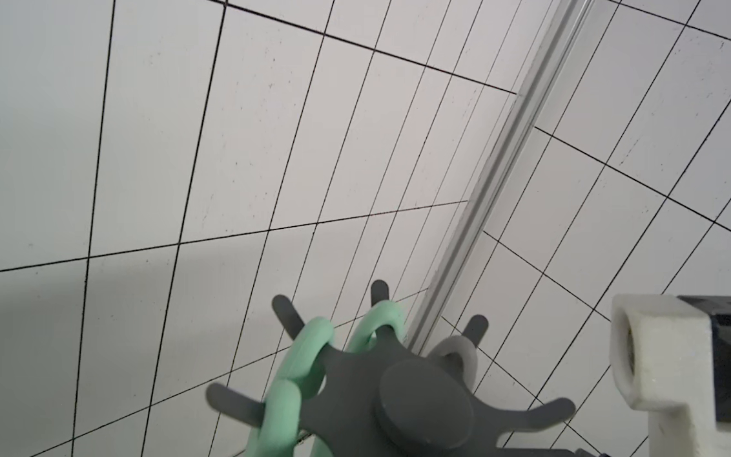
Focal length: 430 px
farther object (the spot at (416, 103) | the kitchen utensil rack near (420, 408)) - The spot at (416, 103)
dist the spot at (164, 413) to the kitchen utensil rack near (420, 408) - 38.4 cm
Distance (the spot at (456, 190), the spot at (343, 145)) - 24.6 cm
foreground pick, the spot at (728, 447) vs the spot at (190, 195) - The spot at (728, 447)
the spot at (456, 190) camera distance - 59.2 cm
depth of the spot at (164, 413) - 42.2 cm
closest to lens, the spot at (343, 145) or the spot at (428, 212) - The spot at (343, 145)
